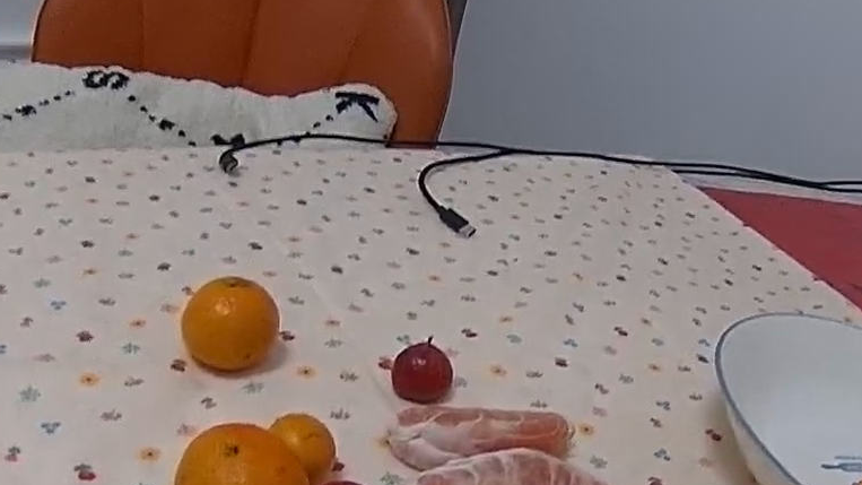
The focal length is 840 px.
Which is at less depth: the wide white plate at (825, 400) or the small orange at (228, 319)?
The small orange, I think.
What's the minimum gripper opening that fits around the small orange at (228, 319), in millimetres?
I'd put it at 40 mm.
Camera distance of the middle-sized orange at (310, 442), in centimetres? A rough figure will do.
Somewhere near 28 cm.
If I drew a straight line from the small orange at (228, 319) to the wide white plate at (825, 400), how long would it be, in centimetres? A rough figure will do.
Best guess: 29 cm.
